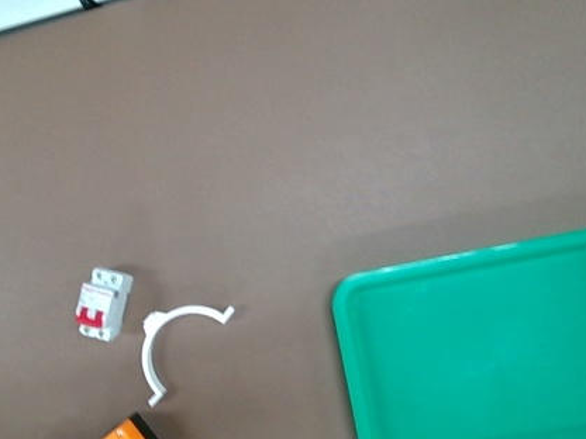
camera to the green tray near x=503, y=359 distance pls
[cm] 63.0 cm.
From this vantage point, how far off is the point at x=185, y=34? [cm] 65.9 cm.
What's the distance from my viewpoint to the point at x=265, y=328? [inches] 25.0 in.
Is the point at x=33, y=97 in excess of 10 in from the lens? Yep.
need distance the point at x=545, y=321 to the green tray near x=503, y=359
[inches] 2.5 in.
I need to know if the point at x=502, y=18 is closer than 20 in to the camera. Nope.
